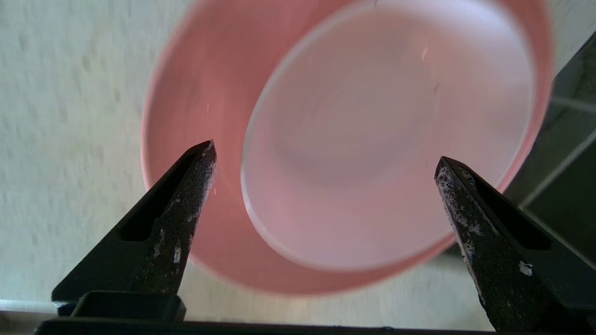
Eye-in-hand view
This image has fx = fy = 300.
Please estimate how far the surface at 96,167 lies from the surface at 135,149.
22 millimetres
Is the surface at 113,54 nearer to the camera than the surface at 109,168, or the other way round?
The surface at 113,54
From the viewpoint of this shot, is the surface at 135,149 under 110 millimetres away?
No
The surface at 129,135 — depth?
153 millimetres
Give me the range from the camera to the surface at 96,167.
157 millimetres
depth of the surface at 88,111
143 millimetres
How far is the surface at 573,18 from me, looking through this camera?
185 millimetres
